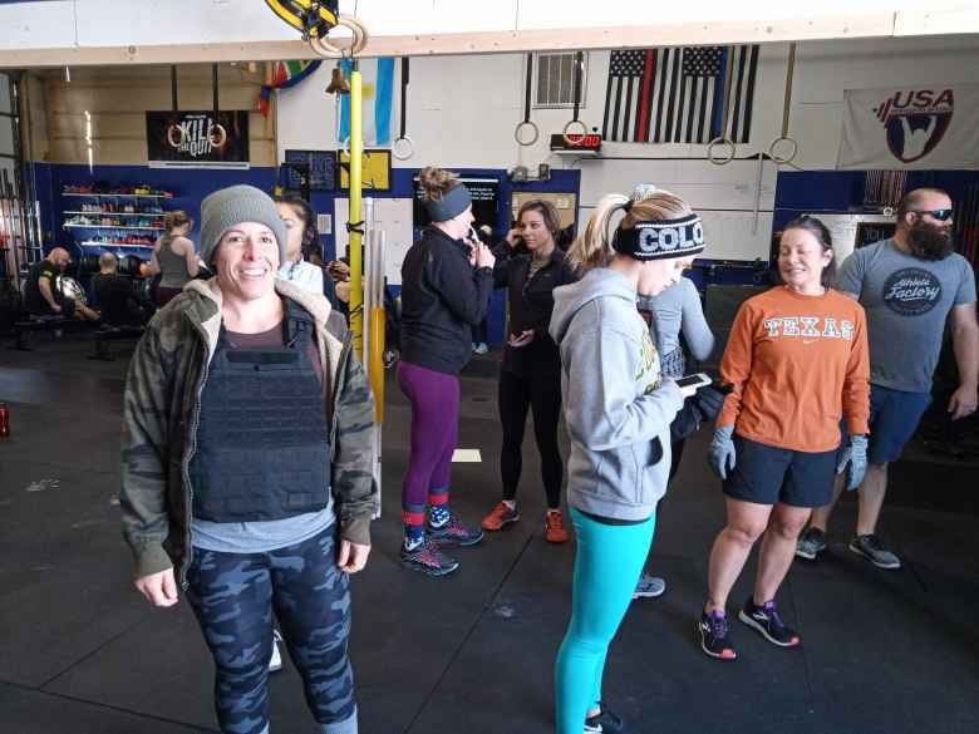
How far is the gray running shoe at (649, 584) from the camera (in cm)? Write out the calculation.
Edge pixels: (636, 586), (666, 586)
Physical size across the view ≈ 11.6 cm
Size in the image = 666 - 636 = 30 px
Focal length ≈ 710 px
Distance from the camera = focal length * physical size / size in the image = 710 * 11.6 / 30 = 274.5 cm
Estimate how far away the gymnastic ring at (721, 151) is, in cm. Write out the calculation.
Edge pixels: (706, 151), (736, 151)
Physical size across the view ≈ 32.0 cm
Size in the image = 736 - 706 = 30 px
Distance from the camera = focal length * physical size / size in the image = 710 * 32.0 / 30 = 757.3 cm
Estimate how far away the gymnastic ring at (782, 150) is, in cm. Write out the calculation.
Edge pixels: (767, 150), (797, 150)
Physical size across the view ≈ 31.7 cm
Size in the image = 797 - 767 = 30 px
Distance from the camera = focal length * physical size / size in the image = 710 * 31.7 / 30 = 750.2 cm
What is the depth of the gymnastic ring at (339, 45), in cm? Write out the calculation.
Edge pixels: (306, 41), (369, 41)
Physical size across the view ≈ 27.0 cm
Size in the image = 369 - 306 = 63 px
Distance from the camera = focal length * physical size / size in the image = 710 * 27.0 / 63 = 304.3 cm
